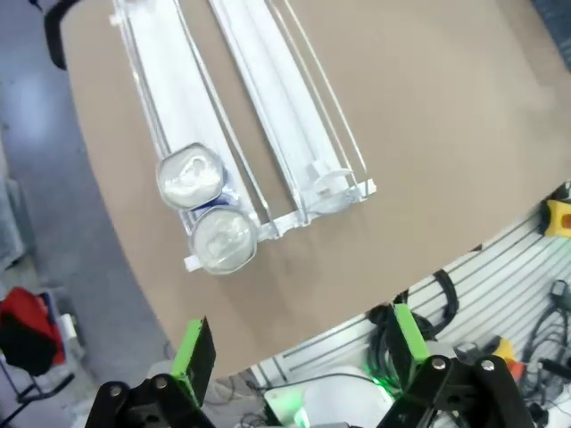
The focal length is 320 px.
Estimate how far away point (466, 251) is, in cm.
42.2
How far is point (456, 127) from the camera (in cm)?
40.7
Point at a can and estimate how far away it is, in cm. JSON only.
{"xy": [225, 234], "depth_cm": 24.0}
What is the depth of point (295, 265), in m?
0.39
